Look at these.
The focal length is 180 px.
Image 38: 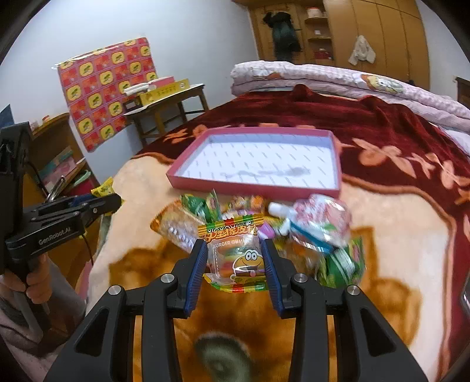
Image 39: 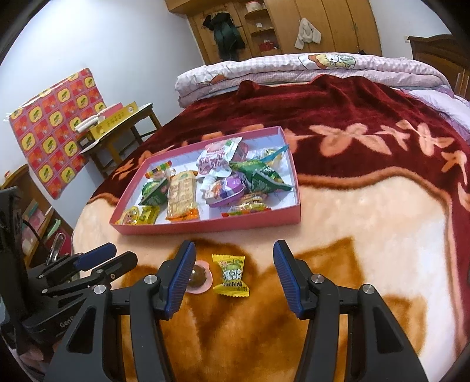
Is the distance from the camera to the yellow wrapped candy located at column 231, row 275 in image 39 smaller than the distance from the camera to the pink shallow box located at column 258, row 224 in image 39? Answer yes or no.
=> Yes
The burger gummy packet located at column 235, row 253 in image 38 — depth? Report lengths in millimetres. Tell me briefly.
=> 105 mm.
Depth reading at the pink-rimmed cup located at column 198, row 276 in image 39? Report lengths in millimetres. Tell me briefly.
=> I'd say 170 mm.
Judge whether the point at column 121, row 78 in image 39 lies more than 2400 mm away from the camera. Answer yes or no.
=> No
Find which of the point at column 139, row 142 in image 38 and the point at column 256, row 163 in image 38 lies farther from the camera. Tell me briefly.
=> The point at column 139, row 142 in image 38 is the more distant one.
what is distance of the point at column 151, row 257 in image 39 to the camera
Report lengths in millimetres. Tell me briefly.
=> It's roughly 213 mm from the lens.
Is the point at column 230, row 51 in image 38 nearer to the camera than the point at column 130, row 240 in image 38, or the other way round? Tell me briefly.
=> The point at column 130, row 240 in image 38, I think.
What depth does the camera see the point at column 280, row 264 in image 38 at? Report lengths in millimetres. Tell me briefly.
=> Roughly 88 mm from the viewpoint.
